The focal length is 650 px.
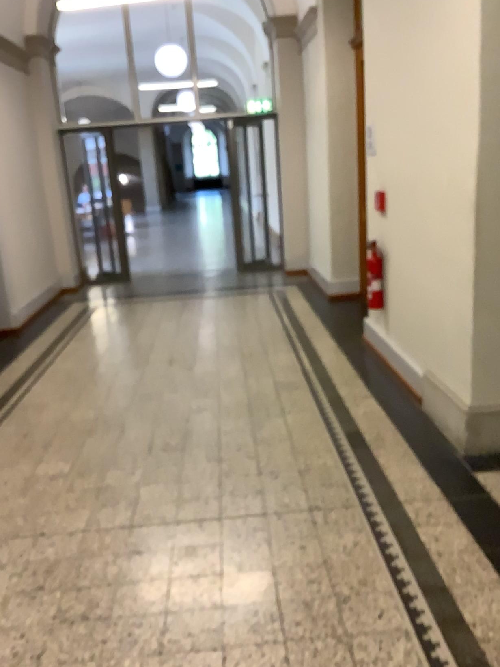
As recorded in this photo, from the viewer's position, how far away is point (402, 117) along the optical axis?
160 inches

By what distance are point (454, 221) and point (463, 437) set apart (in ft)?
3.61

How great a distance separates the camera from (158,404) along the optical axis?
445cm

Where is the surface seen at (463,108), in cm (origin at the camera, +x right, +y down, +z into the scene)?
(99, -104, 305)

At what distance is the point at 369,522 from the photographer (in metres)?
2.79

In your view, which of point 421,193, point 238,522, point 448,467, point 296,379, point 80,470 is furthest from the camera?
point 296,379

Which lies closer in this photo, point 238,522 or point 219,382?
point 238,522

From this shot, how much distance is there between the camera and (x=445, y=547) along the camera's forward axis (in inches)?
101

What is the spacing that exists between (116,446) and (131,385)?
3.58 feet

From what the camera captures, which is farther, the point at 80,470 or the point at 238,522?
the point at 80,470

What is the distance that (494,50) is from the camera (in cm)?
292

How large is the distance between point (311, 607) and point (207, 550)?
0.55 m

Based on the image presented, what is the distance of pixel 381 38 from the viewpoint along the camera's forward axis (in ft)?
14.9

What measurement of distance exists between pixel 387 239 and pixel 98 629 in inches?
130

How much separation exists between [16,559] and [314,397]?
224 centimetres

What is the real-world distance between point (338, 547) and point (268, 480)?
687mm

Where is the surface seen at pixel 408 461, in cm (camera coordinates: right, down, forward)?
(81, 65, 332)

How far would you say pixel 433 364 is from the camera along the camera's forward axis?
3.80 meters

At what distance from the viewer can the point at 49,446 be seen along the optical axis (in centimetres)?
385

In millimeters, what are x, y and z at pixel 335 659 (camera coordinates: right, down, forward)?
(267, 1018, 2027)

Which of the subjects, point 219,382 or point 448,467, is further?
point 219,382

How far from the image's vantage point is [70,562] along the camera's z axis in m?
2.65

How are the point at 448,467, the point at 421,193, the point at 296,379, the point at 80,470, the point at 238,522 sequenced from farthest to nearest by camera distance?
the point at 296,379, the point at 421,193, the point at 80,470, the point at 448,467, the point at 238,522
